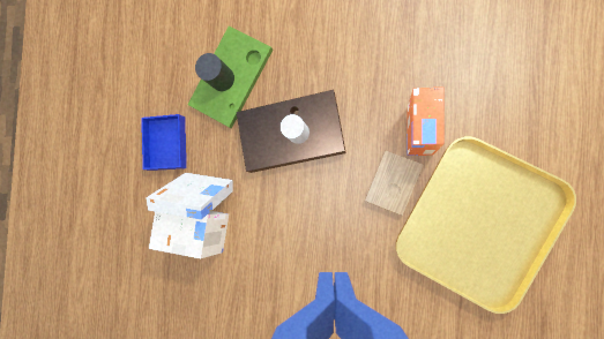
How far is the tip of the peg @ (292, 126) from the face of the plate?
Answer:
~4.1 cm.
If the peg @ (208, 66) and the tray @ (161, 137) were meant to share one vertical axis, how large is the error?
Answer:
~14.2 cm.
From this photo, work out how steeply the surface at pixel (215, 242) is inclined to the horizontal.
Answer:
~90 degrees.
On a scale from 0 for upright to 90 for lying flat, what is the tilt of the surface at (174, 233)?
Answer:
~90 degrees.
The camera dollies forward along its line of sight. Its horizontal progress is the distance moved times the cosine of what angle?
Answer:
~76 degrees.
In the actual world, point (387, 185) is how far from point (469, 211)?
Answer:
~12.3 cm.
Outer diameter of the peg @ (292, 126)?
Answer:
~3.3 cm.
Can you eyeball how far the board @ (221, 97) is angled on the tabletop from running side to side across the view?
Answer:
~61 degrees.
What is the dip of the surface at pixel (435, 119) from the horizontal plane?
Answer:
~0 degrees.
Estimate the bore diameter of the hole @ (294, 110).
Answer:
~1.3 cm.
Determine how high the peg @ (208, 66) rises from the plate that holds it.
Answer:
~4.9 cm.
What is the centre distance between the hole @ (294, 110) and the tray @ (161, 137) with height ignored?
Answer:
~22.4 cm.
